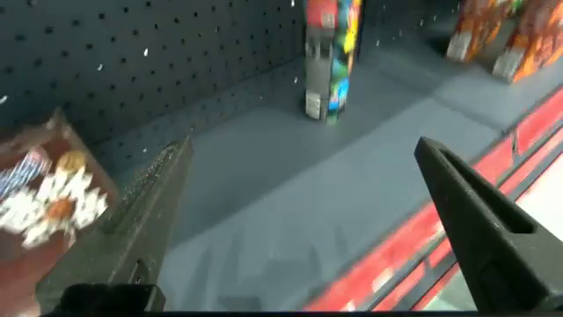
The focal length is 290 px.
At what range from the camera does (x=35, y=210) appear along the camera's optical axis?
8.83 inches

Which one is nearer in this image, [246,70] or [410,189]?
[410,189]

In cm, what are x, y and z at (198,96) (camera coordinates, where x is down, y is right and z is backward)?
(-8.9, -10.3, -38.3)

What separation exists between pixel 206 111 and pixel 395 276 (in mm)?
306

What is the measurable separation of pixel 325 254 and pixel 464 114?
0.312m

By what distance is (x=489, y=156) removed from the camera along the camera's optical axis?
0.369m

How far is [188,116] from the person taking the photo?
0.391 metres

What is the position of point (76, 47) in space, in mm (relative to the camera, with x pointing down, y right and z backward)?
(-112, -192, -279)

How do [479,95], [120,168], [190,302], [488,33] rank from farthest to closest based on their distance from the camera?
[488,33] > [479,95] > [120,168] > [190,302]

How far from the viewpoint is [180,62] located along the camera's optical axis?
0.344 meters

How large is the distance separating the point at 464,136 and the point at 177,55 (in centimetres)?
38.4

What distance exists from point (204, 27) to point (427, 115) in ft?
1.073

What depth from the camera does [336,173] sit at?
0.350 m

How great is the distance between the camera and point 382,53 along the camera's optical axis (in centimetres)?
55.1

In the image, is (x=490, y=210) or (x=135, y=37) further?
(x=135, y=37)

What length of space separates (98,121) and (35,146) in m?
0.138

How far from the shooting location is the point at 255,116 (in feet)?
1.389

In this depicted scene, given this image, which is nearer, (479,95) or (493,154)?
(493,154)

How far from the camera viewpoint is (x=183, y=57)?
1.124ft

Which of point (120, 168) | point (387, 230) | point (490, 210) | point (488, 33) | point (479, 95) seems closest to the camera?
point (490, 210)

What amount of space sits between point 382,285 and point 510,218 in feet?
0.732

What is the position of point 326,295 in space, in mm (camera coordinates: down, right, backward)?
(117, 45, -258)

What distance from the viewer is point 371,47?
53.9 cm
